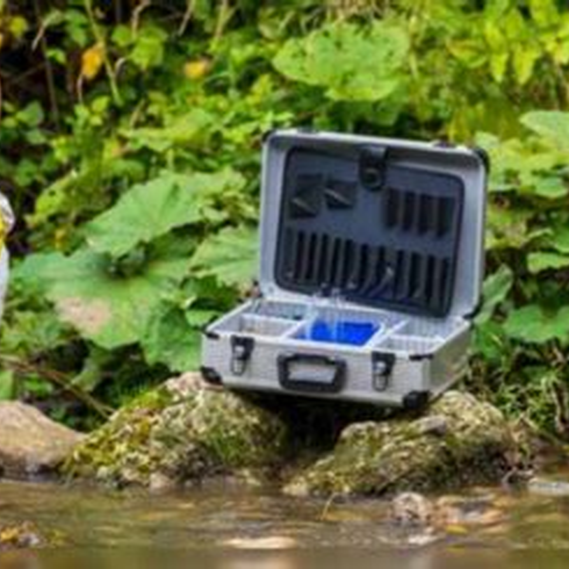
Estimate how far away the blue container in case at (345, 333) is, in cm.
1167.5
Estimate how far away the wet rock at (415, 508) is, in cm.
989.7
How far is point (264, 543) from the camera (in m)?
9.251
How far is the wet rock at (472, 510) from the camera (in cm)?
1000.1
